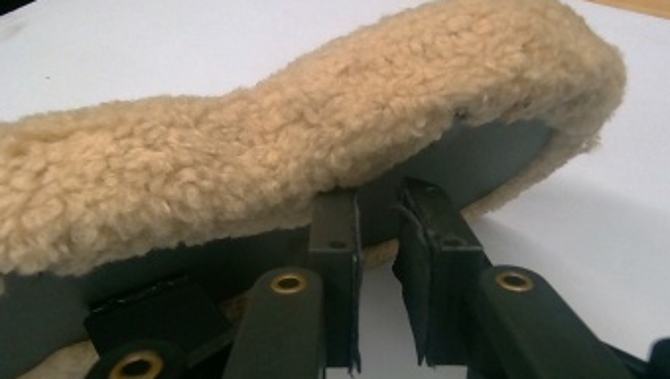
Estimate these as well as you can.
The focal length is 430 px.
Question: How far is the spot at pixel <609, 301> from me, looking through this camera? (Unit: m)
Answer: I'd say 0.17 meters.

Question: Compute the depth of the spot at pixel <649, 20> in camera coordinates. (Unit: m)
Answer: I'd estimate 0.29 meters.

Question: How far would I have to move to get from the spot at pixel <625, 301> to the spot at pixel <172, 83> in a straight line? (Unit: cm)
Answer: About 30 centimeters.

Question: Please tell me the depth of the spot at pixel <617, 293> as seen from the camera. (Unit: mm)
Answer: It's 176 millimeters away.

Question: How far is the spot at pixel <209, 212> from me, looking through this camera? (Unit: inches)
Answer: Approximately 4 inches.

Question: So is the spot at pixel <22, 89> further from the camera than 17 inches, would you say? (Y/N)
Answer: N.

